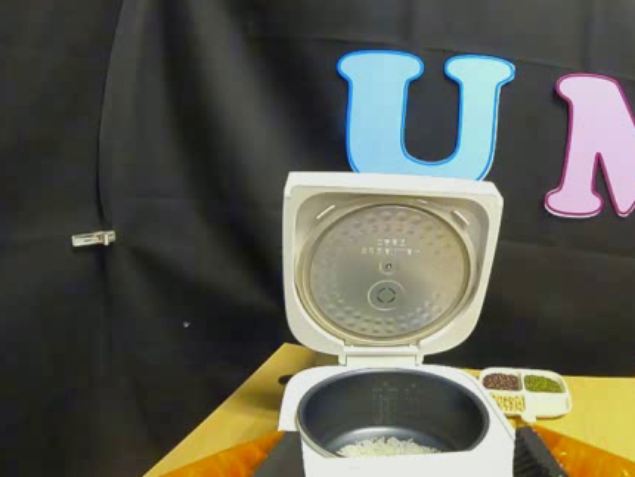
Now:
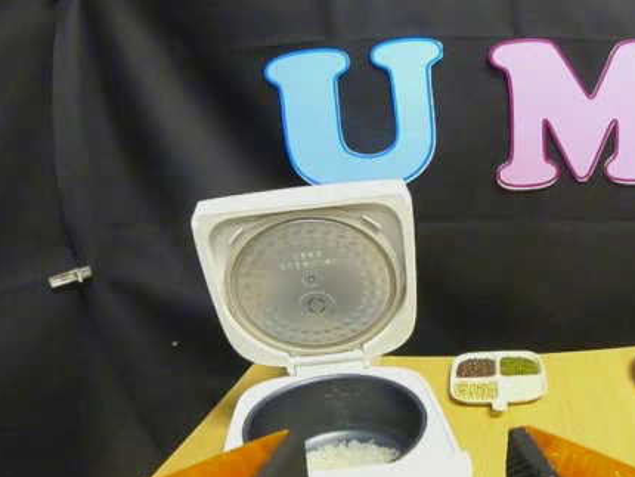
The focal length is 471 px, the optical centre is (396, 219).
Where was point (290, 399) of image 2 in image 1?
[343, 387]
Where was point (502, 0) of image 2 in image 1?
[575, 34]
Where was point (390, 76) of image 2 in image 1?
[460, 88]
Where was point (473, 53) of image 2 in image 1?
[541, 80]
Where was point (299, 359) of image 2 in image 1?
[353, 349]
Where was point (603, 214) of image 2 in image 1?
out of view
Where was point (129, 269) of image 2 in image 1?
[156, 241]
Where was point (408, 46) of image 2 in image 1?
[482, 63]
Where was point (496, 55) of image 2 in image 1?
[563, 85]
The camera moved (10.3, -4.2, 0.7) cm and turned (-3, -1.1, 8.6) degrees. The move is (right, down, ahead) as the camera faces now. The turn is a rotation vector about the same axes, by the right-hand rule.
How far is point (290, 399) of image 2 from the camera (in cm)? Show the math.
Same point in image 1: (343, 387)
Lens distortion: too large to triangulate
Estimated depth ~ 50.8 cm
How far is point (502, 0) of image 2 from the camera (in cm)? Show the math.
Same point in image 1: (575, 34)
Lens distortion: too large to triangulate
Estimated depth ~ 76.7 cm
